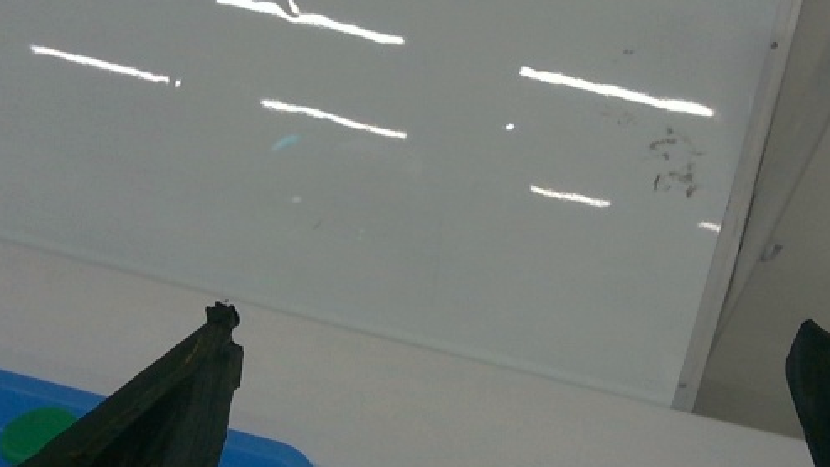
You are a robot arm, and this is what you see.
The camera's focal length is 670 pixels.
Question: Along the gripper's forward direction, how far do the fingertips have left to the green button? Tell me briefly.
Answer: The green button is 6.7 inches ahead.

Question: left or right of the gripper, the green button? Tell me briefly.
Answer: Should be left.

Question: Up or down in my own frame, to aim at the green button? Tell me briefly.
Answer: Down in the wrist-cam view.

